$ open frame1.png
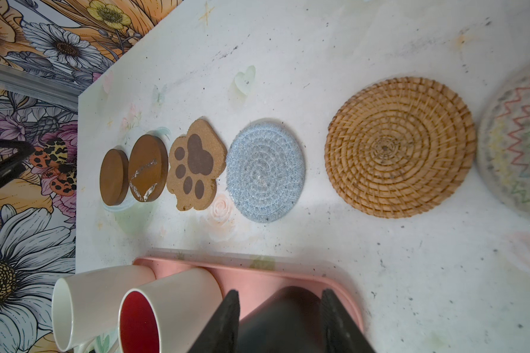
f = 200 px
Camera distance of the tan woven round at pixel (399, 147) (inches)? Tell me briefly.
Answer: Estimated at 6.4 in.
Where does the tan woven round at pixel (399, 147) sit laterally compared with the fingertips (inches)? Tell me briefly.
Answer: Just about 3.9 in to the right.
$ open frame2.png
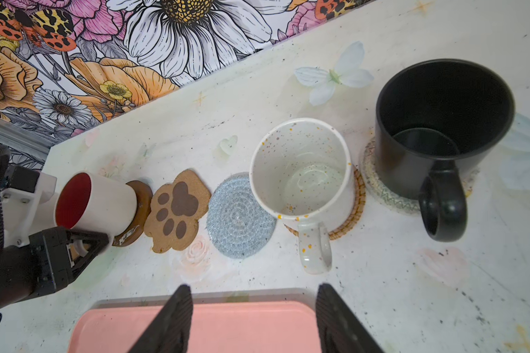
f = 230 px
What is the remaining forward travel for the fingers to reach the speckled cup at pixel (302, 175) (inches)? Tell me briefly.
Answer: Around 7.5 in to go.
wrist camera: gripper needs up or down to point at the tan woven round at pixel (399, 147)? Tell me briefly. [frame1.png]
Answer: In the picture, up.
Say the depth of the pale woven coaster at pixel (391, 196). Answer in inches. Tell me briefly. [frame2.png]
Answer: Its depth is about 9.7 in.
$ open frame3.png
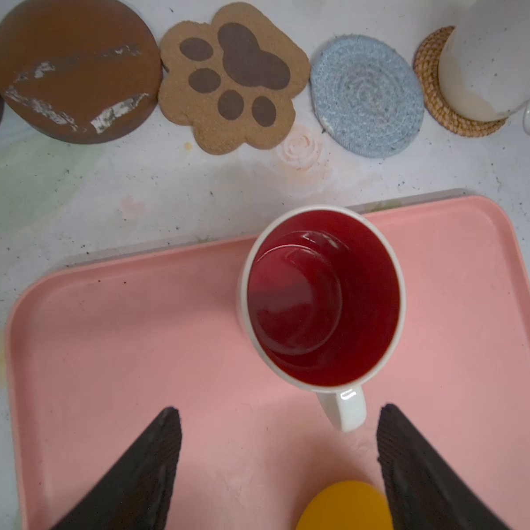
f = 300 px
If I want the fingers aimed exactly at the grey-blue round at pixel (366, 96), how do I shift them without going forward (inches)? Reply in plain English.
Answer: Needs 3.1 in to the right and 3.4 in up to point at the grey-blue round at pixel (366, 96).
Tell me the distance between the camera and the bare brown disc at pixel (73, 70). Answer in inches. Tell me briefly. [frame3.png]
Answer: Somewhere near 8.3 in.
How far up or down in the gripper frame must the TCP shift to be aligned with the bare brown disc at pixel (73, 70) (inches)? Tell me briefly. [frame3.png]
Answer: 4.0 in up relative to the gripper axis.
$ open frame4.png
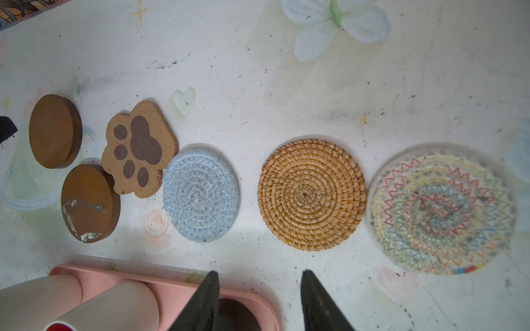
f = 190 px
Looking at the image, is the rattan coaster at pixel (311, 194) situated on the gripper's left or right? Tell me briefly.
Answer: Going by the photo, right.
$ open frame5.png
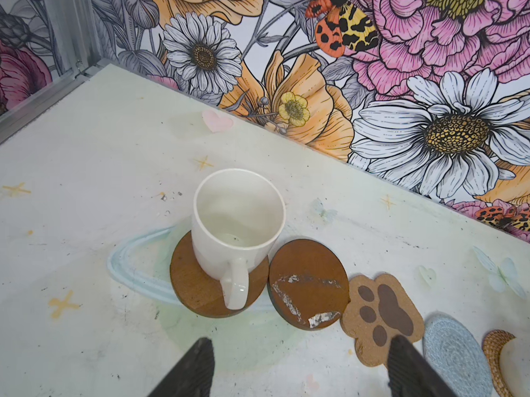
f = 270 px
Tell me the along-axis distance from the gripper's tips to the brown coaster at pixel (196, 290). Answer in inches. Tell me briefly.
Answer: 6.0 in from the fingertips.
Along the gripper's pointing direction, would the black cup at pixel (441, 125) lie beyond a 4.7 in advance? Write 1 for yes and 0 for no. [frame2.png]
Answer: 1
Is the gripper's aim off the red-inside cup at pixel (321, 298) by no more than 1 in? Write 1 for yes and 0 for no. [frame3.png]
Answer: 0
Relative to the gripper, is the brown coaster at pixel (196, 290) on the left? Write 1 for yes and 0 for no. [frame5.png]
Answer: 1
